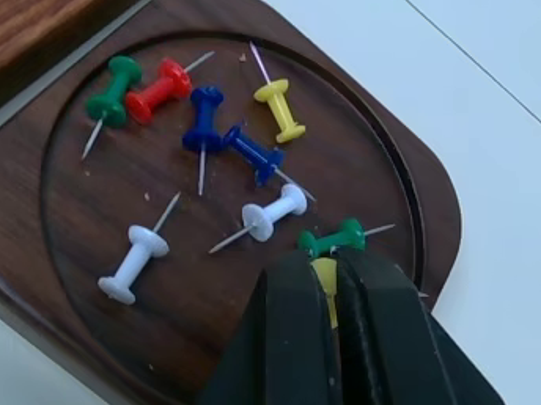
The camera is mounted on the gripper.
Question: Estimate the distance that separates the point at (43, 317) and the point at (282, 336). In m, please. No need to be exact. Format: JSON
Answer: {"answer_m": 0.06}

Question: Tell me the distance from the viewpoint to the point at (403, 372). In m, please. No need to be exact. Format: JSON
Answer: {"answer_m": 0.07}

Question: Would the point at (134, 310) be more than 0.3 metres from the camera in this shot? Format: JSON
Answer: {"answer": false}

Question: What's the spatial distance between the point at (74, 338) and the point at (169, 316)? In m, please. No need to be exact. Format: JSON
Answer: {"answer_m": 0.02}

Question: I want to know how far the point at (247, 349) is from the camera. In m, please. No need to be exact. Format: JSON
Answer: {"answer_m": 0.07}

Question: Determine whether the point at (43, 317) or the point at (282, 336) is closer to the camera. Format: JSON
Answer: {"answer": "point at (282, 336)"}

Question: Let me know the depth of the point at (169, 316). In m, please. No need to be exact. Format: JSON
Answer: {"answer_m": 0.12}

